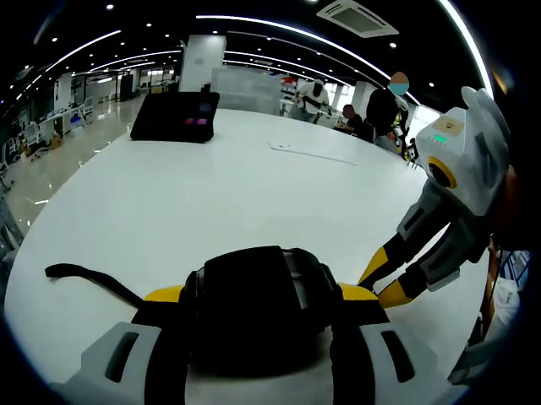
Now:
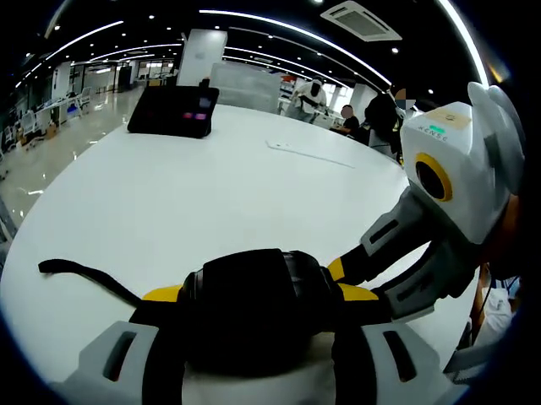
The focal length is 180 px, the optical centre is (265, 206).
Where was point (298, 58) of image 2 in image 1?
[298, 59]
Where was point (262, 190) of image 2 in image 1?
[265, 191]
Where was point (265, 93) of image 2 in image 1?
[266, 95]
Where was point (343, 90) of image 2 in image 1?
[345, 89]
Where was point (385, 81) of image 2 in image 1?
[386, 77]
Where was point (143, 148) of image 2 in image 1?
[146, 155]
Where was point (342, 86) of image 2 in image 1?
[344, 84]
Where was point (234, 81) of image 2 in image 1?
[235, 85]
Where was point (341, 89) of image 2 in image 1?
[342, 87]
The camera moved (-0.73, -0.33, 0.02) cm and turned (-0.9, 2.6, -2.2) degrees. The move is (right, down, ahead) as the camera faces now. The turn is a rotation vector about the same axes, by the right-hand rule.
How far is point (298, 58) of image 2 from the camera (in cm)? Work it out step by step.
In image 1: (298, 59)
Lens distortion: too large to triangulate
Depth ≈ 448.4 cm
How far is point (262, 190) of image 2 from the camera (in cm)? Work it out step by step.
In image 1: (265, 191)
Lens distortion: small
With the camera's turn undone = (265, 191) rotated by (0.9, -2.6, 2.2) degrees = (257, 188)
Disparity in x = 257 - 262 = -5 px, too small to triangulate
Depth ≈ 28.1 cm
